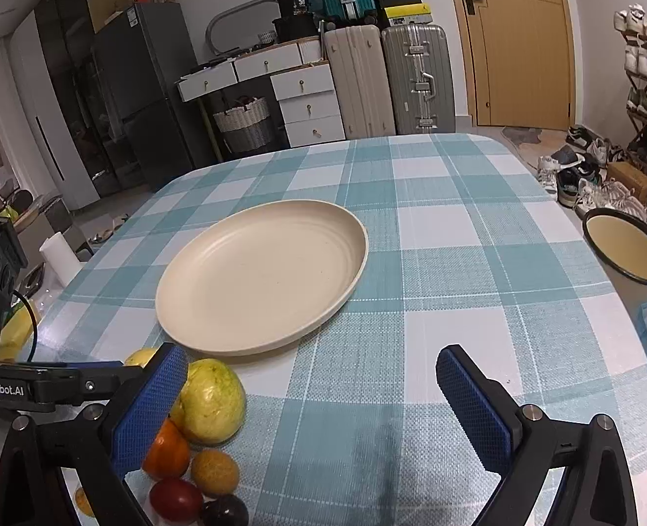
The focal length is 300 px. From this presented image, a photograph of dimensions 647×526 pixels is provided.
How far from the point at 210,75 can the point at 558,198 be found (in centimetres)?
193.4

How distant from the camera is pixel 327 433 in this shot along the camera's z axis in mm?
156

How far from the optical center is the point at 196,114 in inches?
71.29

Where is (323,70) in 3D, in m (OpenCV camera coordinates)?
(0.010, -1.048, 1.409)

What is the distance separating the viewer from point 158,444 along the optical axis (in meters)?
0.128

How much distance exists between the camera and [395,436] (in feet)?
0.479

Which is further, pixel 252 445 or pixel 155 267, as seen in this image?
pixel 155 267

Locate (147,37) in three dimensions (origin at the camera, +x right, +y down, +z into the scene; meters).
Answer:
(-1.115, -1.465, 1.288)

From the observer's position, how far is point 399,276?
24.5cm

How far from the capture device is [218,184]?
1.676 feet

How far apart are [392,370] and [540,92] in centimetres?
243.7

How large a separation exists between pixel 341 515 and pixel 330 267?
0.639 feet

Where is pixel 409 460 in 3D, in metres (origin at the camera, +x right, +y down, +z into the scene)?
(0.047, 0.106, 0.133)

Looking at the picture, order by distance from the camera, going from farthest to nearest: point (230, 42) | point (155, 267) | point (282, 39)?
point (230, 42) → point (282, 39) → point (155, 267)

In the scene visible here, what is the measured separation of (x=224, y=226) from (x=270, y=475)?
10.30 inches

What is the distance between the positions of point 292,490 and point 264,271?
194mm

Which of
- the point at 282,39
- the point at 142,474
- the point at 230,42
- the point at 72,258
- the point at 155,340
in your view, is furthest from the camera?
the point at 230,42

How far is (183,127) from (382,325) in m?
2.062

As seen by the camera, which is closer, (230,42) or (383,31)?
(383,31)

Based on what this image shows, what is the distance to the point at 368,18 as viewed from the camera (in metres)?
1.221

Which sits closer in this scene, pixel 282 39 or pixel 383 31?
pixel 383 31

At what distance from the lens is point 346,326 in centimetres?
21.6

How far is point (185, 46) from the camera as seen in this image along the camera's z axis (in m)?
1.636
